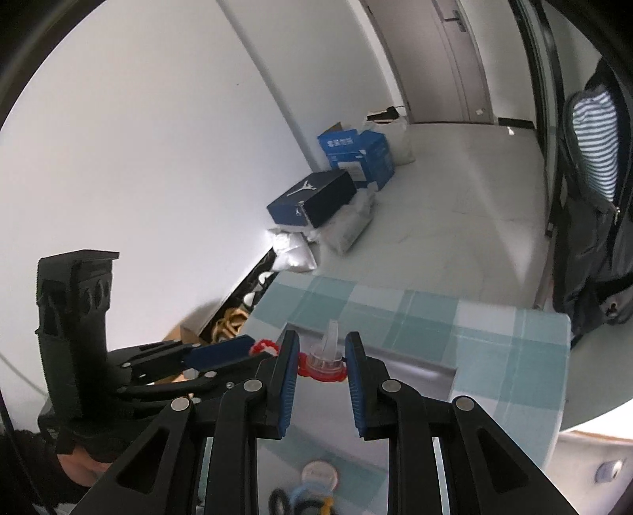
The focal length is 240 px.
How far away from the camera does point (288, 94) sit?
1036 millimetres

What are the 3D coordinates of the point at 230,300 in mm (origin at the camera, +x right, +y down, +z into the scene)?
(-425, 116, 1065)

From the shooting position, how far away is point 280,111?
102.0 cm

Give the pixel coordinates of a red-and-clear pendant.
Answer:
(326, 358)

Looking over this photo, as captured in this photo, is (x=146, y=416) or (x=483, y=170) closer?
(x=146, y=416)

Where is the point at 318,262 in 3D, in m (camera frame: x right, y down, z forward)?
(-0.020, -0.057, 1.084)

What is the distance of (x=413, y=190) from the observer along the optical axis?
1.182 metres

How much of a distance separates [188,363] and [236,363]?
0.049 metres

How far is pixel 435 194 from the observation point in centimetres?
109.1

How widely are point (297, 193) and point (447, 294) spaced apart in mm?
761

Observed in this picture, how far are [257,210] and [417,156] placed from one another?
1.114m

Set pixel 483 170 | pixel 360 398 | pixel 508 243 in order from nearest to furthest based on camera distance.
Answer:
pixel 360 398
pixel 508 243
pixel 483 170

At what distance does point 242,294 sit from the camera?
1.087m

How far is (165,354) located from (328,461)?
18.7cm

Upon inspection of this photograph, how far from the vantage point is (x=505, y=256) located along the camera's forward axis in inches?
28.05

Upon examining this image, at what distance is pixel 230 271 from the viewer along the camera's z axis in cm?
105.4

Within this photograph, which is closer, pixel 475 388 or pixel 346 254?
pixel 475 388

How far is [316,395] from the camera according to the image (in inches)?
9.91
